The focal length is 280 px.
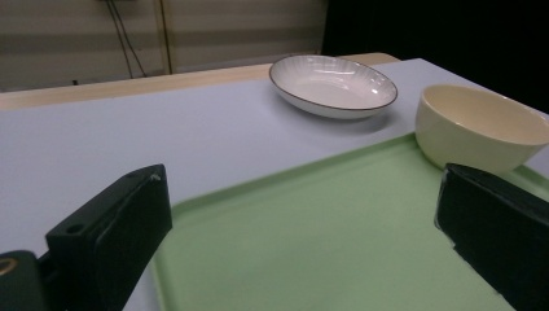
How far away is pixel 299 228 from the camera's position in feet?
0.741

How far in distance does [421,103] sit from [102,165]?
1.061 ft

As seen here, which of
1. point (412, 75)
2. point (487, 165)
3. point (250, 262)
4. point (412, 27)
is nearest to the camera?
point (250, 262)

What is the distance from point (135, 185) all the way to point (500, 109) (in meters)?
0.384

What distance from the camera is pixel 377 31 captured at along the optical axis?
1113 mm

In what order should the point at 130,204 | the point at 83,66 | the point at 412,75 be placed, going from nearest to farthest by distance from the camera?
the point at 130,204, the point at 412,75, the point at 83,66

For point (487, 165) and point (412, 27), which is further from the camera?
point (412, 27)

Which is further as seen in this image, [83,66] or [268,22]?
[268,22]

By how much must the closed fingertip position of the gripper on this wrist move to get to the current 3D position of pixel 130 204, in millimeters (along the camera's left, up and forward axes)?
(44, -4, -46)

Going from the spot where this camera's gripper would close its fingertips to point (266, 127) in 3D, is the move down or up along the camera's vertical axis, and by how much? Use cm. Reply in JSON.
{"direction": "up", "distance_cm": 4.1}

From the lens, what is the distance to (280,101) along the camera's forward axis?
0.393 meters

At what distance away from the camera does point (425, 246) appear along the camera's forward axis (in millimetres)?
225

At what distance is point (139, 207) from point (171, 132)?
26.0 cm

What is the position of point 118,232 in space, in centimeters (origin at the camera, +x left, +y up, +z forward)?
(3.5, -1.7, 6.3)

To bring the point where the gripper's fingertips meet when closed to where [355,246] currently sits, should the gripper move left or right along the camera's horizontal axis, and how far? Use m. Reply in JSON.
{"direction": "right", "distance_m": 0.053}

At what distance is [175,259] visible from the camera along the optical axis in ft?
0.638

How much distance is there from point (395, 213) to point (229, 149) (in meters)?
0.174

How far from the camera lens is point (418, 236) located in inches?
9.15

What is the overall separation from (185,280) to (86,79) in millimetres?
1490

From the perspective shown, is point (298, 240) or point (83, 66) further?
point (83, 66)

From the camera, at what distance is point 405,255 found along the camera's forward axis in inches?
8.53

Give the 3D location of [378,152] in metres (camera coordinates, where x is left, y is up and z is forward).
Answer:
(-0.116, 0.004, 0.314)

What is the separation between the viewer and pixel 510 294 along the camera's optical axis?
0.065 metres

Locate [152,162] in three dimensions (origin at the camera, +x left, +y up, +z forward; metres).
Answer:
(0.120, -0.007, 0.274)

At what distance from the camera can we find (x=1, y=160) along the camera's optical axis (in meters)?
0.257

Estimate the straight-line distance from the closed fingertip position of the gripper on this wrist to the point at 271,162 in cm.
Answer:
17.9

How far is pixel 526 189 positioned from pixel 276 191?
267mm
